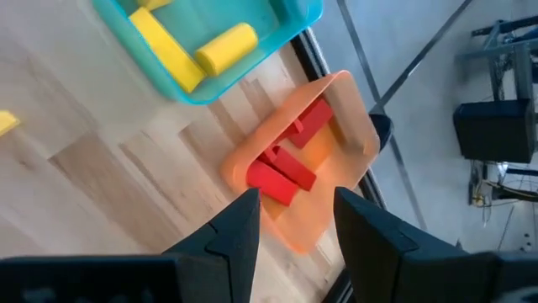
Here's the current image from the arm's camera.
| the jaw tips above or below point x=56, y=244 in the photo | above |
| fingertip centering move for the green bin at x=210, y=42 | 0.071m to the left, 0.063m up |
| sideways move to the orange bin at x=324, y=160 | 0.061m to the right |
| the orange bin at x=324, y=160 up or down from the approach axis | down |
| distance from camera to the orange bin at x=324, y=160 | 0.395m |
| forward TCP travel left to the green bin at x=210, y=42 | 0.180m |
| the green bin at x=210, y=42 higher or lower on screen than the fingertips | higher |
